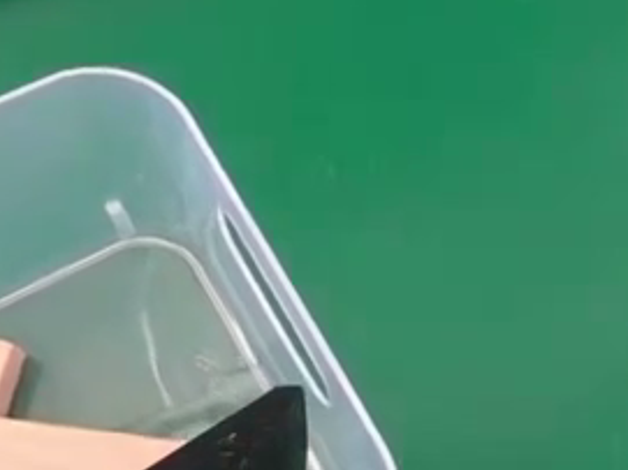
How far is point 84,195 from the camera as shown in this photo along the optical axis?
232mm

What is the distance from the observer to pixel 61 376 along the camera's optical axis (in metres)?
0.243

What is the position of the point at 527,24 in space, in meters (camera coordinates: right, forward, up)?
(0.086, 0.299, 0.084)

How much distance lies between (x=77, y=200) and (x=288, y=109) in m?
0.085

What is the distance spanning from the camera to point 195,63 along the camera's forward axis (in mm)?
287

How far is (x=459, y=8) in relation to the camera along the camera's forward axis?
0.988 feet

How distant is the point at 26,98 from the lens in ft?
0.614

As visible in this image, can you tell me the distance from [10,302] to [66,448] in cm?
5.8

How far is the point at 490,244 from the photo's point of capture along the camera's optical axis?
0.264 metres

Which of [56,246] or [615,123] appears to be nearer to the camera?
[56,246]

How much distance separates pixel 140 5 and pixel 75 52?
0.098ft

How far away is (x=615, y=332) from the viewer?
0.828 ft

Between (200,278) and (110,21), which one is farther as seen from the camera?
(110,21)

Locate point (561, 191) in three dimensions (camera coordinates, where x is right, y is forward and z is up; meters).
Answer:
(0.092, 0.272, 0.016)

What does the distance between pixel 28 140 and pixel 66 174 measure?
0.068ft

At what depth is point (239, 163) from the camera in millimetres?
273

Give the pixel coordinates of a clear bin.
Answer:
(59, 179)

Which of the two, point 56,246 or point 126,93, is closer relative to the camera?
point 126,93
